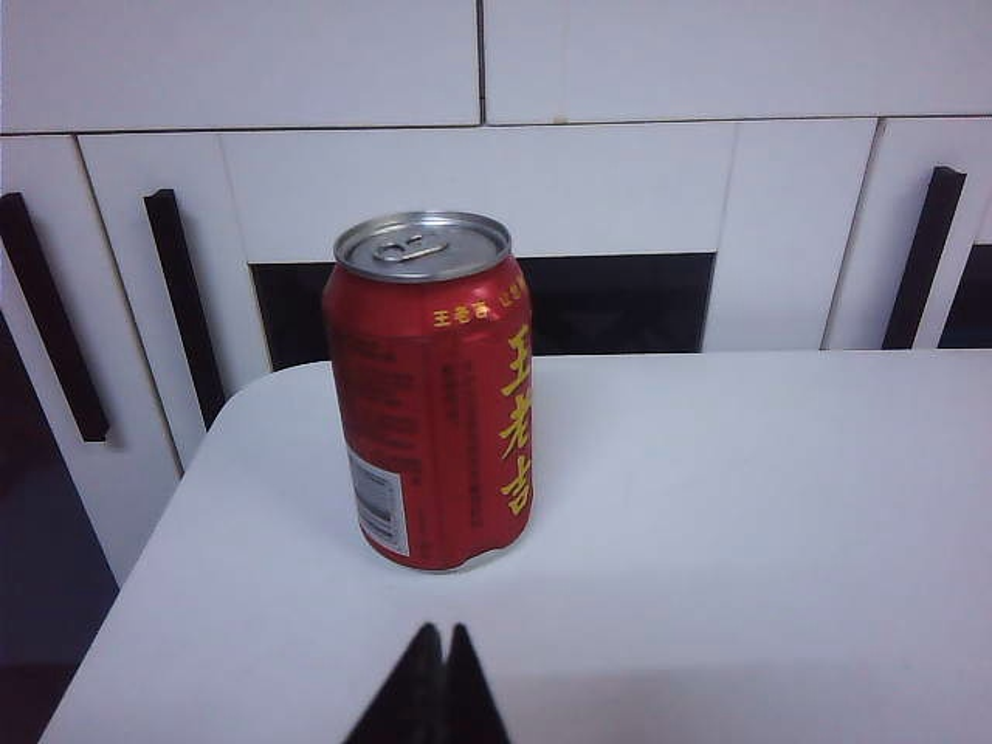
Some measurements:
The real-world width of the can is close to 6.1 cm.
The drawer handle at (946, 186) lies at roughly 36.1 cm from the camera.
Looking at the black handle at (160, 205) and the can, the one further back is the black handle.
